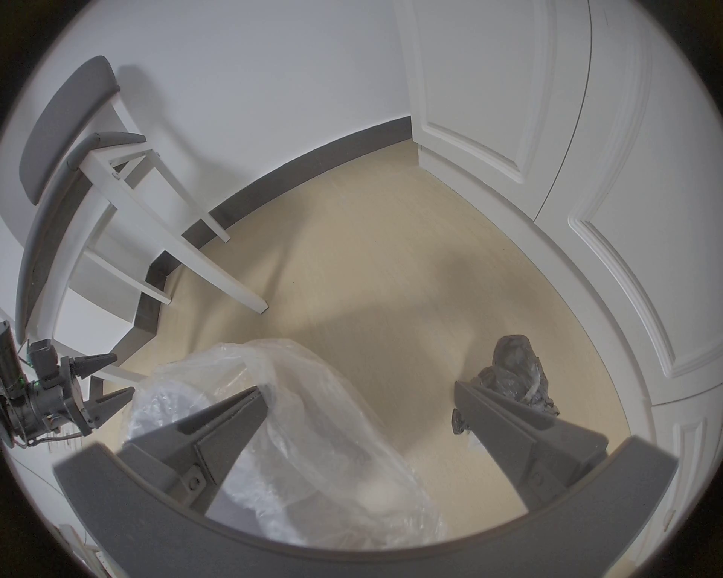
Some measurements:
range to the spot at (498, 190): 308mm
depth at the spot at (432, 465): 219mm
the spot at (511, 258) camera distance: 339mm
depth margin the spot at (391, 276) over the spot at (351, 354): 54mm
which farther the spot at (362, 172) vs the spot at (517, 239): The spot at (362, 172)
